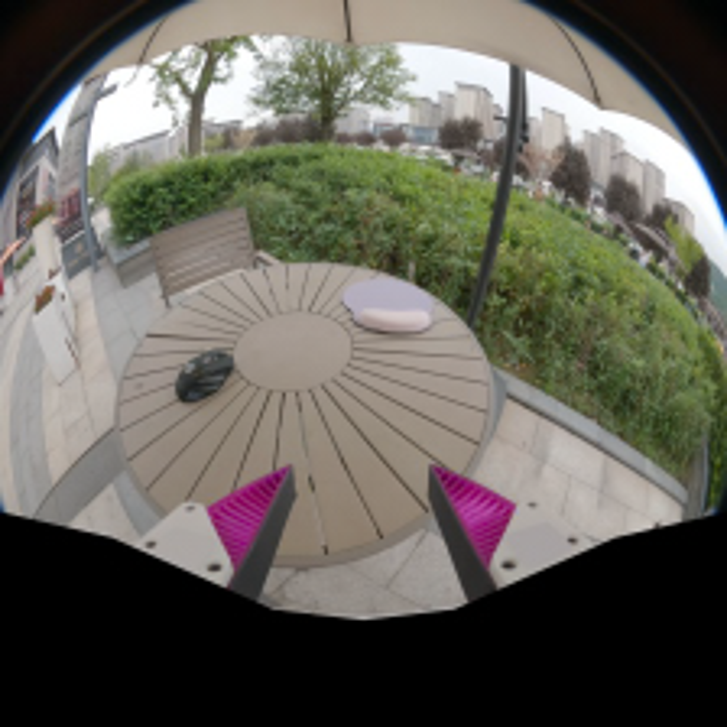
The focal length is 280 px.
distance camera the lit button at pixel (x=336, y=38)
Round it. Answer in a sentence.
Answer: I'd need a view that shows the lit button, and this one doesn't.
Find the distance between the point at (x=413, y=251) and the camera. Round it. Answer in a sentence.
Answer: The estimated depth of the point at (x=413, y=251) from the camera is 75 inches.
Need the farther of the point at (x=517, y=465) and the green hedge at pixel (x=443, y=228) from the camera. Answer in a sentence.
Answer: Ranking the point at (x=517, y=465) and the green hedge at pixel (x=443, y=228) by depth, the farther comes out as the green hedge at pixel (x=443, y=228).
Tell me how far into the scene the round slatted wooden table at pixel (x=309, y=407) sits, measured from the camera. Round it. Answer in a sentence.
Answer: The estimated depth of the round slatted wooden table at pixel (x=309, y=407) from the camera is 18 inches.
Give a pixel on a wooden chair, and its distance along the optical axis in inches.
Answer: (x=206, y=248), 41 inches
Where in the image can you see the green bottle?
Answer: I can't spot any green bottle.
